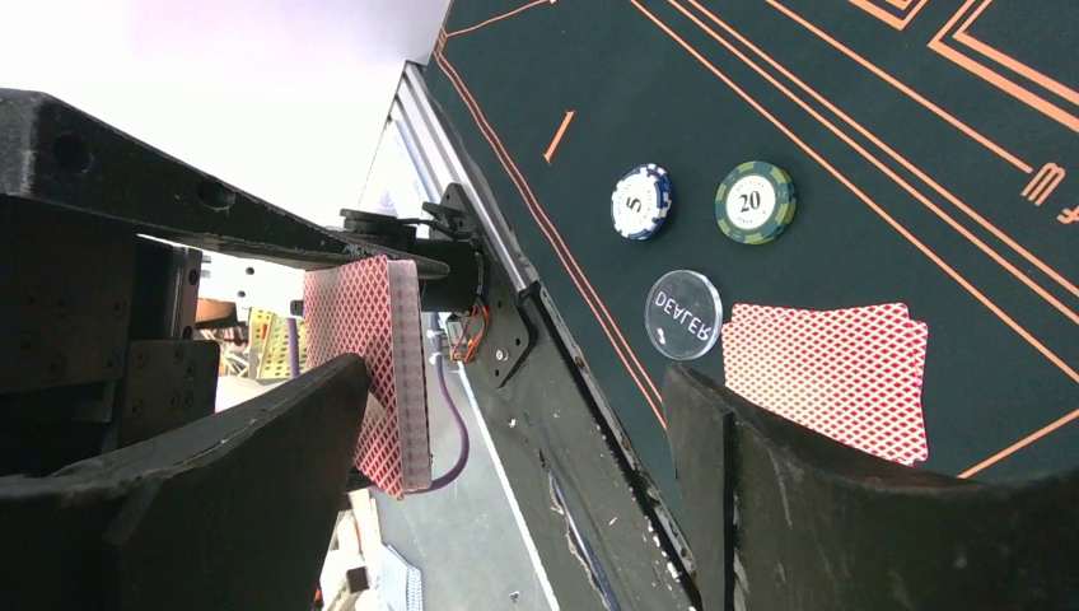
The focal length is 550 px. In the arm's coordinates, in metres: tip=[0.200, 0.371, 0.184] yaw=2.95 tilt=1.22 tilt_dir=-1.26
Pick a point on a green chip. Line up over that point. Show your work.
Green chip: at (755, 196)
Going straight down, the gripper lands at: (814, 360)
Offset right in the picture ≈ -0.019 m
Offset up in the picture ≈ 0.079 m
Picture right, in the arm's axes = (cos(yaw), sin(yaw)) = (cos(2.95), sin(2.95)) = (-0.982, 0.190)
Picture up, in the arm's axes = (-sin(yaw), cos(yaw)) = (-0.190, -0.982)
Move = offset right × picture right + offset up × picture up = -0.019 × (-0.982, 0.190) + 0.079 × (-0.190, -0.982) = (0.004, -0.081) m
Target = tip + move = (0.200, 0.371) + (0.004, -0.081) = (0.204, 0.290) m
Distance to move = √(0.004² + (-0.081)²) = 0.081 m
Lined up to begin with (within 0.02 m)? 0.081 ≥ 0.02, so no
